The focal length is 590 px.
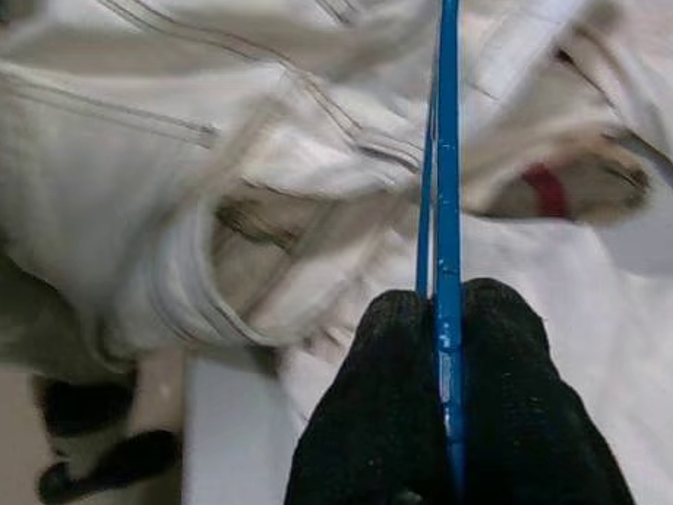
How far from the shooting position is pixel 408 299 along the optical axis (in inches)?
3.51

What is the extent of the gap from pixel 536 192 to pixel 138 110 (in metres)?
0.211

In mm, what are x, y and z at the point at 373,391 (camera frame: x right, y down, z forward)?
(5, 16, 68)

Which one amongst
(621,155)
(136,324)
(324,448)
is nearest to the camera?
(324,448)

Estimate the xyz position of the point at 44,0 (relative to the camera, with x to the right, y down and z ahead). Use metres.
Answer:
(-0.135, -0.117, 0.284)

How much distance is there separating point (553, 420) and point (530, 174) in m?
0.283

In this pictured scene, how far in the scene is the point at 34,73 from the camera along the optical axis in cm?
27.5

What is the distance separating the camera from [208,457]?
0.221 m

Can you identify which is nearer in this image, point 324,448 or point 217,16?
point 324,448

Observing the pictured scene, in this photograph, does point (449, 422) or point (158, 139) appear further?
point (158, 139)

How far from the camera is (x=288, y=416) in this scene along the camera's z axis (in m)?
0.235

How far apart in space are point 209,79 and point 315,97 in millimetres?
50

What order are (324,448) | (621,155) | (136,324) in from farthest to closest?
(621,155) > (136,324) > (324,448)

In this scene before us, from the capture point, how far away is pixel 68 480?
0.908 m

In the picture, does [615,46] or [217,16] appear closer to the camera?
[217,16]

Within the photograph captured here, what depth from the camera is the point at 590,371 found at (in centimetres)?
26.1

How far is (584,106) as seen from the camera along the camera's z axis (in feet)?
1.205

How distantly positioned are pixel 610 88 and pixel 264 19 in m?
0.241

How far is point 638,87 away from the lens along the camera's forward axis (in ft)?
1.307

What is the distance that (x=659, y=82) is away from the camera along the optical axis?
1.340ft

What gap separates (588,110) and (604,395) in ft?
0.649

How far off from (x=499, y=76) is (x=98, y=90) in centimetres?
21.0

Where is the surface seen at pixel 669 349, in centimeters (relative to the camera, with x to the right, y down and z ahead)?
(16.3, 4.7, 27.5)
